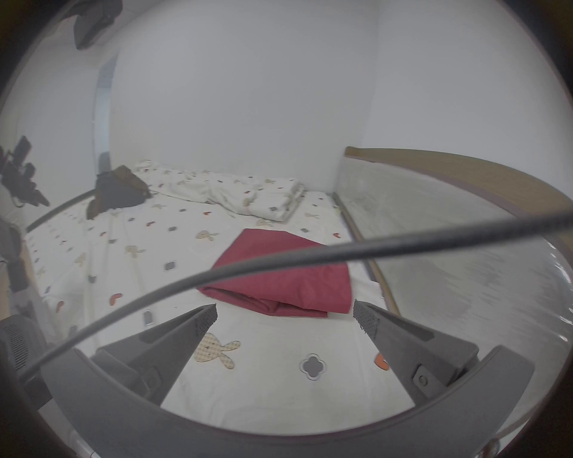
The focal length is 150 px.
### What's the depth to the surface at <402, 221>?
37.3 cm

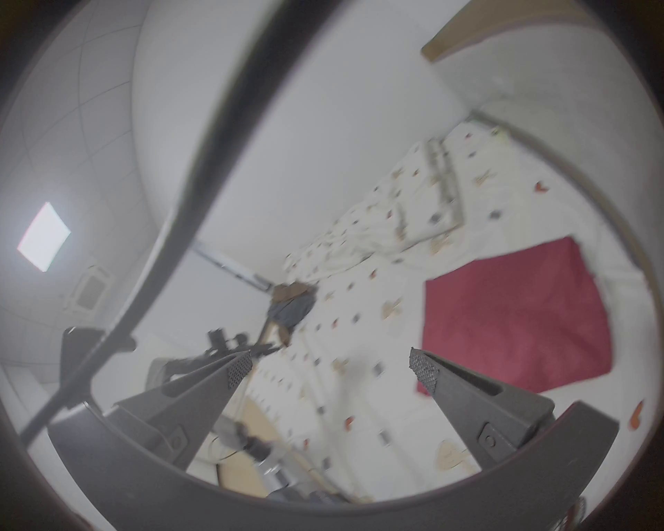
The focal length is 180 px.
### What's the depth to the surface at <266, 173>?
123.4 cm

